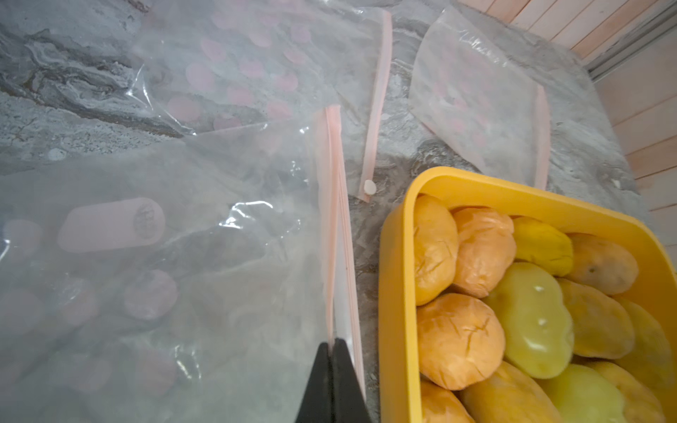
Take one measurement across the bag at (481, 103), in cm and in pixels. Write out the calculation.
Real size ≈ 25.1 cm
Opposite edges: (419, 48), (548, 163)
Apparent size = sqrt((548 - 419)^2 + (163 - 48)^2) = 173 px
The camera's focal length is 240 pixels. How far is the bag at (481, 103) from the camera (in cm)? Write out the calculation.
Distance from the camera = focal length * real size / apparent size = 240 * 25.1 / 173 = 34.8 cm
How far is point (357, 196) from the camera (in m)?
0.242
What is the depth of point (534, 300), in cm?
20.5
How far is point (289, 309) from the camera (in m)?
0.194
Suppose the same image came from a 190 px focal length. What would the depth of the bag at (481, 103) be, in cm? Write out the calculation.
Distance from the camera = focal length * real size / apparent size = 190 * 25.1 / 173 = 27.6 cm
